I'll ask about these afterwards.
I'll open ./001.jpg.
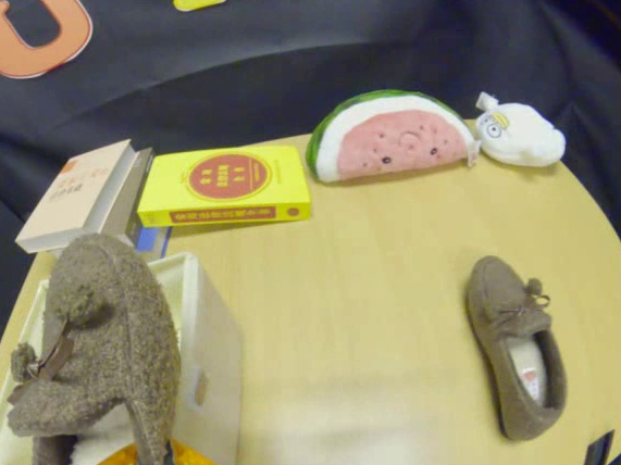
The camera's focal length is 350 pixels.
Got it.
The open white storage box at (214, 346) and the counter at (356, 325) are 185 millimeters apart.
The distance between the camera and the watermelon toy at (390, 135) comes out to 547 millimeters.
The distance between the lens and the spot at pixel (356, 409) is 325 millimeters.
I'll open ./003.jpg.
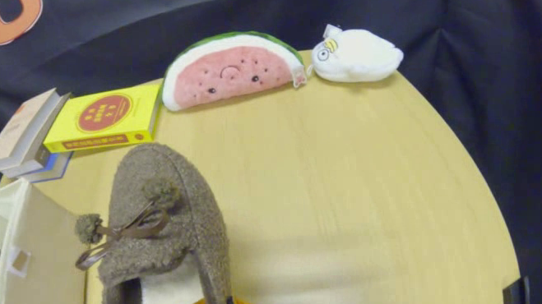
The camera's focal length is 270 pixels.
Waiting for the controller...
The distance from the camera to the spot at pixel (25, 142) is 423 millimeters.
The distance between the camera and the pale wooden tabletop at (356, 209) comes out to 361 millimeters.
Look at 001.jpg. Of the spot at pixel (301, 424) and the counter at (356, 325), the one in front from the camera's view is the spot at pixel (301, 424).
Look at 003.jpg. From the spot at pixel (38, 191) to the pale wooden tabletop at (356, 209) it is 454 millimeters.
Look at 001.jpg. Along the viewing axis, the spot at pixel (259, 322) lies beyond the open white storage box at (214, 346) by 132 millimeters.
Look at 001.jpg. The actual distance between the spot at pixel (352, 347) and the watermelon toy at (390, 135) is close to 374 millimeters.
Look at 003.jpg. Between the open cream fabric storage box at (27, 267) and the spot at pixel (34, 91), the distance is 840 millimeters.
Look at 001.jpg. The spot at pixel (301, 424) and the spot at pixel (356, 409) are 60 millimeters apart.
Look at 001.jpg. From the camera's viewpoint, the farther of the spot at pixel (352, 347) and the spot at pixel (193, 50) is the spot at pixel (193, 50).
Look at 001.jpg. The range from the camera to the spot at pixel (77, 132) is 714 millimeters.
